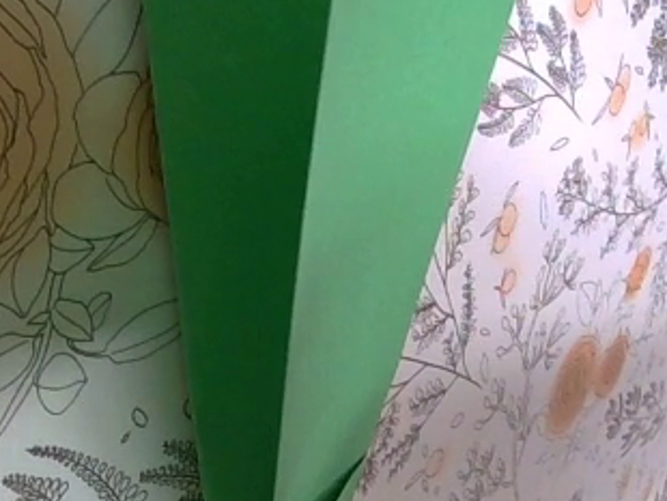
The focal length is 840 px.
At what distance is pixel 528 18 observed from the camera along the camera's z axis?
0.210 m

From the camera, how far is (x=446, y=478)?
24.4 centimetres

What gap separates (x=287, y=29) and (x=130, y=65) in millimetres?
23

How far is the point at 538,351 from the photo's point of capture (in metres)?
0.275

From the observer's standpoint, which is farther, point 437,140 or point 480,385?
point 480,385

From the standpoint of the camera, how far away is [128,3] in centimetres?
11.6

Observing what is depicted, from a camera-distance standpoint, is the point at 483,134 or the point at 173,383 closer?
the point at 173,383

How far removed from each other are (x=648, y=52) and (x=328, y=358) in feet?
0.643

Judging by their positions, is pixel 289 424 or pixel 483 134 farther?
pixel 483 134

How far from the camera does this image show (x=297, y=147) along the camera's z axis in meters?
0.117

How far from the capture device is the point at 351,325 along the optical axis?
134mm

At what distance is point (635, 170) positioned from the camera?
30.2 centimetres

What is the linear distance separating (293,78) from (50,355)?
5.2 cm

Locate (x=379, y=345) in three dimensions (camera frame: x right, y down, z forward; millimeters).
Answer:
(8, 16, 145)

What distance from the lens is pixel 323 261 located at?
0.124 meters

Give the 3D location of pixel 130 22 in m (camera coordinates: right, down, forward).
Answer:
(-0.028, -0.031, 0.117)

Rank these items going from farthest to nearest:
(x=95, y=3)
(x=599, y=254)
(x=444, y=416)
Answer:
(x=599, y=254)
(x=444, y=416)
(x=95, y=3)

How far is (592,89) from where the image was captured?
0.251 meters

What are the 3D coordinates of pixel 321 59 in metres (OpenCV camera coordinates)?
(-0.002, -0.025, 0.116)

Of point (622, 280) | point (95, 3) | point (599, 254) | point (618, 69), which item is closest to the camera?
point (95, 3)

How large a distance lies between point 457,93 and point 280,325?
0.187 ft

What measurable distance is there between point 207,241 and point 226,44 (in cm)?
2.7
